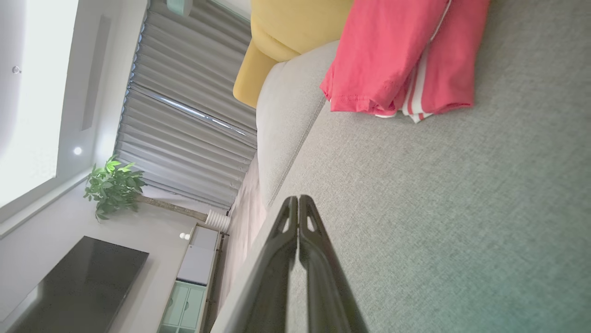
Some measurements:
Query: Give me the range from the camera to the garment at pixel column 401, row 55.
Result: Somewhere near 158 mm.
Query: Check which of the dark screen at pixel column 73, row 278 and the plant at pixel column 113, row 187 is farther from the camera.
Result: The plant is the farther one.
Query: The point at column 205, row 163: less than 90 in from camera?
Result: No
